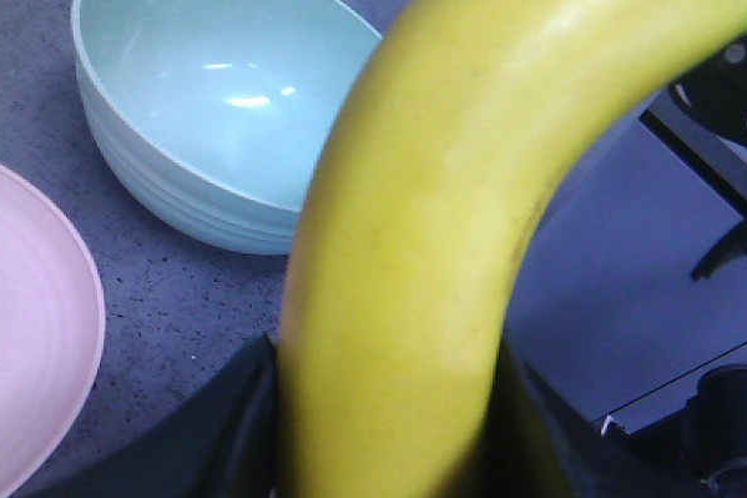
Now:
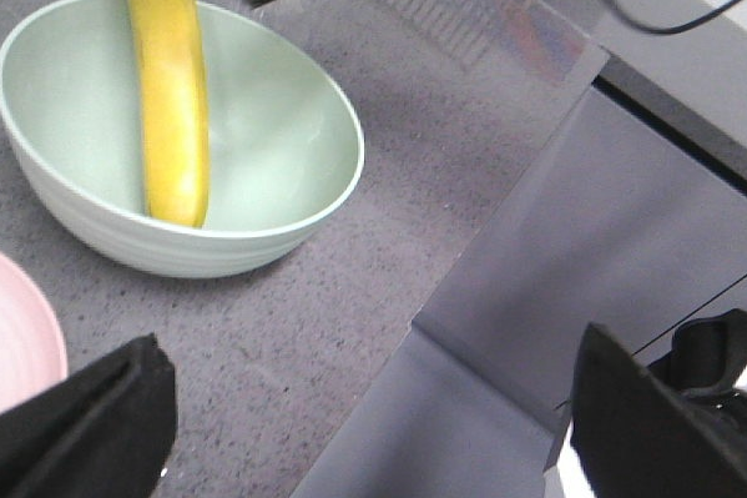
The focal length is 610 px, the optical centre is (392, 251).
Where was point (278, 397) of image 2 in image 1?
hidden
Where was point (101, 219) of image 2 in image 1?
[166, 175]
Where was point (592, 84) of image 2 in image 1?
[639, 119]
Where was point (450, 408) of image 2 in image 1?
hidden
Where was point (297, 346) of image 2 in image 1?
hidden
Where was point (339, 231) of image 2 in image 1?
hidden
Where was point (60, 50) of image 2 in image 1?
out of view
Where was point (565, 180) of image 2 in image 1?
[593, 212]
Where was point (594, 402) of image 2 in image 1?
on the gripper
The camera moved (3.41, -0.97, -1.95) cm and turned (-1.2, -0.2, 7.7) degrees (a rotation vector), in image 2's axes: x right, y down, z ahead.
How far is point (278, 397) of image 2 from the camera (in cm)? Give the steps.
Match in image 1: hidden, so can't triangulate
Depth ≈ 35.7 cm
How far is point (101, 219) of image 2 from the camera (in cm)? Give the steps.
Match in image 1: (166, 175)
Lens distortion: small
Corrected for the turn = (166, 175) rotated by (1.2, 0.2, -7.7) degrees = (159, 193)
Disparity in x = 159 - 101 = 58 px
Pixels from centre = 159 - 392 = -233 px
Depth = (focal length × move right - pixels from centre × move ahead) / disparity = (610 × 3.41 - (-233) × (-1.95)) / 58 = (2080.1 - 454.35) / 58 = 1625.75 / 58 = 28.0 cm
